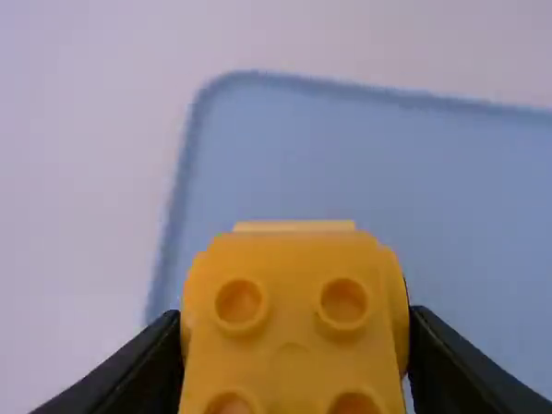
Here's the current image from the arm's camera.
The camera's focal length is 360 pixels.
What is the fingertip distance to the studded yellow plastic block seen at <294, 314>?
2.9 cm.

